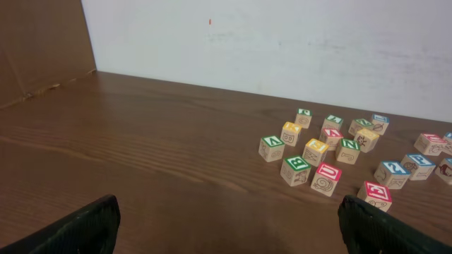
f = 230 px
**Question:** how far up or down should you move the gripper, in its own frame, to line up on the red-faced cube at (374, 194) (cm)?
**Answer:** down by 13.3 centimeters

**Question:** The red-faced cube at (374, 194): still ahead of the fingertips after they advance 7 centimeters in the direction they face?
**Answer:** yep

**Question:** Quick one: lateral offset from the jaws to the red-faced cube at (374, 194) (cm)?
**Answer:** right by 18.9 centimeters

